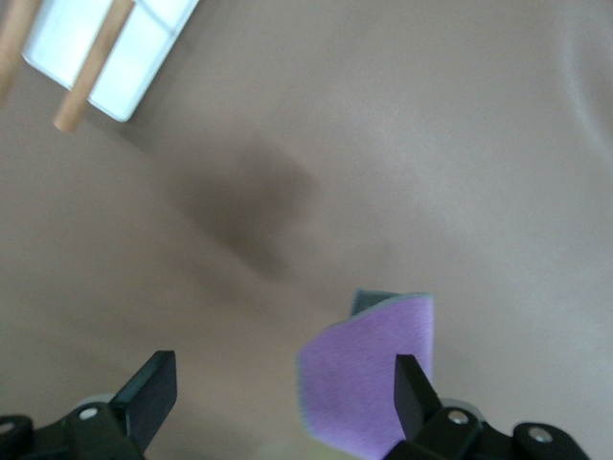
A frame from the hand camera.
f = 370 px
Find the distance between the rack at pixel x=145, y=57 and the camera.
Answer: ~36.6 cm
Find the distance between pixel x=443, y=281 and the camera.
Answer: ~56.0 cm
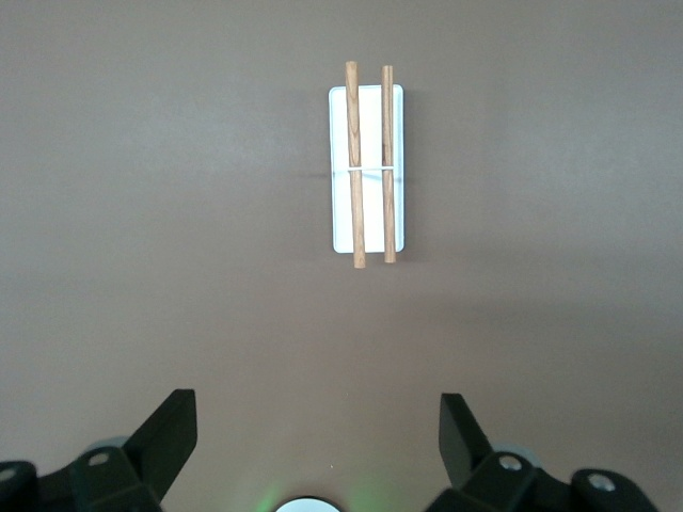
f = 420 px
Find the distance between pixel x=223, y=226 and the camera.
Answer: ~63.9 cm
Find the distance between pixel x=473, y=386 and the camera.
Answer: ~66.6 cm
